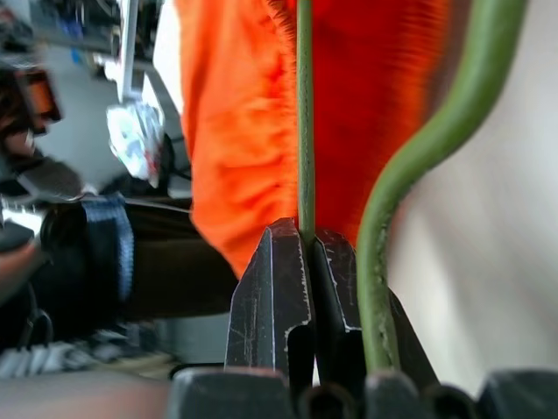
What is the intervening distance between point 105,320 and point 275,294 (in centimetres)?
87.2

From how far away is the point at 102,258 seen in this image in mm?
785

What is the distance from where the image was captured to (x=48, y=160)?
0.23 m

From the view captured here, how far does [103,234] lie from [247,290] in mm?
843

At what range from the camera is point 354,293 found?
0.06 m

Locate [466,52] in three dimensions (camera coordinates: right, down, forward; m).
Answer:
(0.028, -0.023, 0.051)

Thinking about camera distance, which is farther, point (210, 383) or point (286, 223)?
point (286, 223)

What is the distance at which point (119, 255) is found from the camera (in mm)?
802

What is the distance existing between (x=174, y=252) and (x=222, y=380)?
857mm

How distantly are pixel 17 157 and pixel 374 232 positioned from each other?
0.26 m

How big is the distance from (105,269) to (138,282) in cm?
8.0

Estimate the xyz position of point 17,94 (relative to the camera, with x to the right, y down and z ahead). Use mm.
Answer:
(-177, -78, 229)

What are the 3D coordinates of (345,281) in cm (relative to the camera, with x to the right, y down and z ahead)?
(1.2, 1.3, 6.5)

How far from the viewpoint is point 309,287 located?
0.06m

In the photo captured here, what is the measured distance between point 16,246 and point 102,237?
0.43 metres

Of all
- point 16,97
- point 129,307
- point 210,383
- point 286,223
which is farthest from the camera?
point 129,307

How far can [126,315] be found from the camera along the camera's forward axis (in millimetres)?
821

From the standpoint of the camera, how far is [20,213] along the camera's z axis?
0.38 metres

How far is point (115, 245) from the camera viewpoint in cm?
80.6

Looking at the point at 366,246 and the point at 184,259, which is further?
the point at 184,259

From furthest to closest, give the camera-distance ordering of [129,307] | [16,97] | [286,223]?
[129,307] > [16,97] > [286,223]

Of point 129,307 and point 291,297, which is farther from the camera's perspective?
point 129,307

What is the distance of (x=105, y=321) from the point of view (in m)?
0.80
